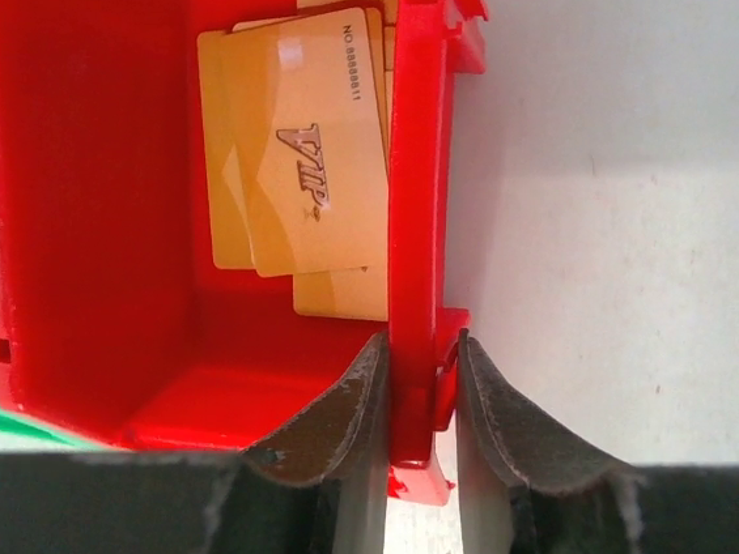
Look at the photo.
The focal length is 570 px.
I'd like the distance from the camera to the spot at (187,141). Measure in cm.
21.3

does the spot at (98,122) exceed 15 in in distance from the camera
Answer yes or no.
No

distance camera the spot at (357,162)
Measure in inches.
7.5

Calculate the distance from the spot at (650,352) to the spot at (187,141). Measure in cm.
18.1

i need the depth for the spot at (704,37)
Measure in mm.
164

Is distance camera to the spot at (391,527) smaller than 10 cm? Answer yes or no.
No

